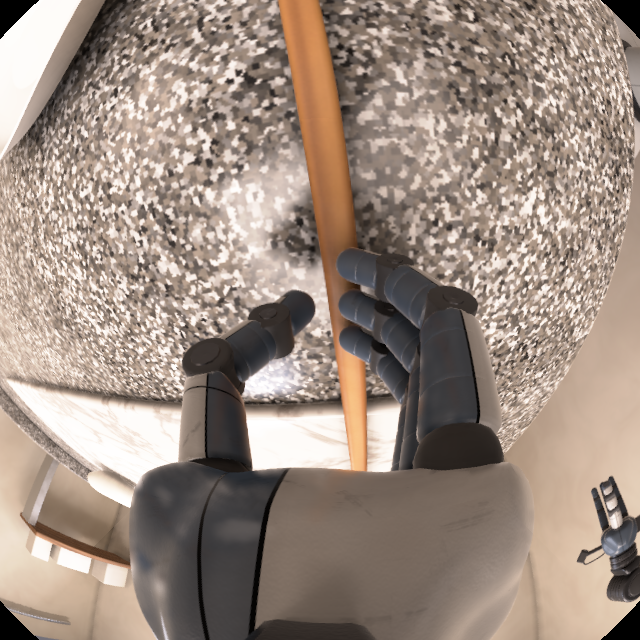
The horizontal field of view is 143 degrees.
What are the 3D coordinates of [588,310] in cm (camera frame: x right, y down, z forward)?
(28.3, -1.0, 16.4)

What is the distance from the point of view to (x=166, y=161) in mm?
115

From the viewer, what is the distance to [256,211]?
5.40 inches

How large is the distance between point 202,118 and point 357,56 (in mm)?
90

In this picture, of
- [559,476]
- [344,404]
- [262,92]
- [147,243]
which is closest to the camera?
[262,92]

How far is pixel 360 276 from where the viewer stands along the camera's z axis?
4.25 inches

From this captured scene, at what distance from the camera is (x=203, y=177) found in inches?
4.86

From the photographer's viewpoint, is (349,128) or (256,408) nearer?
(349,128)

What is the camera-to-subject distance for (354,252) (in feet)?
0.36

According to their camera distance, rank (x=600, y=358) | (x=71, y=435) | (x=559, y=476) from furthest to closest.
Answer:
(x=559, y=476) → (x=600, y=358) → (x=71, y=435)

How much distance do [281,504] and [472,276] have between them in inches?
7.03

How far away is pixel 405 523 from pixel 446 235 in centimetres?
15.6

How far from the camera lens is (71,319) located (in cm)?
19.3

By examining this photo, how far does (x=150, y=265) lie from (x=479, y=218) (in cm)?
22.8

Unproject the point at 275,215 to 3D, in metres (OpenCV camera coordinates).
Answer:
(-0.026, -0.060, 0.139)

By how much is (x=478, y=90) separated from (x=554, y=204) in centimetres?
9.6

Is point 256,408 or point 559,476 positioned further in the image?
point 559,476

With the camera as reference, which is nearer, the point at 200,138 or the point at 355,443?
the point at 200,138

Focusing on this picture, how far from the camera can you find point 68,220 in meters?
0.13

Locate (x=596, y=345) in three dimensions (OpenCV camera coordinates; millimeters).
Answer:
(1335, 123, 713)

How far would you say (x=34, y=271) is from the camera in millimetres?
154

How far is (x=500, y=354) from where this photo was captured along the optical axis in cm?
20.0

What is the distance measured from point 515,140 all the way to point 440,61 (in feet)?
0.21
